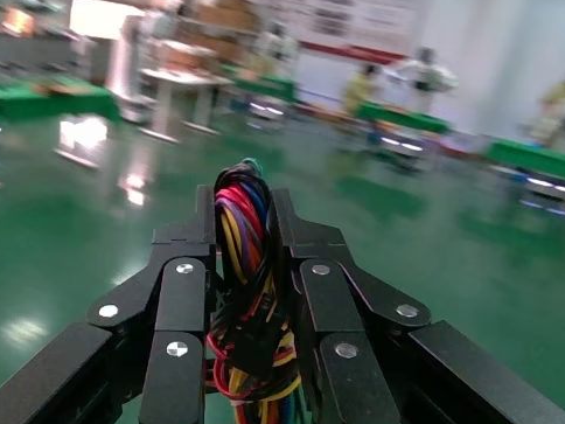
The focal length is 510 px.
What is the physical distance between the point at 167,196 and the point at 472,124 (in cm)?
393.9

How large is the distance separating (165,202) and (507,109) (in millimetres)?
4153

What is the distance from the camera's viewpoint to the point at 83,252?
2.417 metres

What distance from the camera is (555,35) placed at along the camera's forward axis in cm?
542.4

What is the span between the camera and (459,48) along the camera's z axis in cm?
574.5

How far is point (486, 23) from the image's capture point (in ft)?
18.376

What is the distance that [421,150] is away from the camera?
5616 millimetres

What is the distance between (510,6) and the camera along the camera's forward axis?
549.0 centimetres

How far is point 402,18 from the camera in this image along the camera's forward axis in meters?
5.867

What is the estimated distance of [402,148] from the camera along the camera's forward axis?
18.322 ft

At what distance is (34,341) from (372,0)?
5398 millimetres

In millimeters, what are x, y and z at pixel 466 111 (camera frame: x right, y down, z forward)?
(1977, -1103, 5850)

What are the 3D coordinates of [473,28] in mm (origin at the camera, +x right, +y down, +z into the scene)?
(1998, -1952, 5658)

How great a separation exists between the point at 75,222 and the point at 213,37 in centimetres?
371.6

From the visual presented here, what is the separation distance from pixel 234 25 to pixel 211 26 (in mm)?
269

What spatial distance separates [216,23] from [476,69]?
2882 mm

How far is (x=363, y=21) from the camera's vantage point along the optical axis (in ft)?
19.720

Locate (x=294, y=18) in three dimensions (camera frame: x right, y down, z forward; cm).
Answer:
(13.7, -237.7, 624.5)
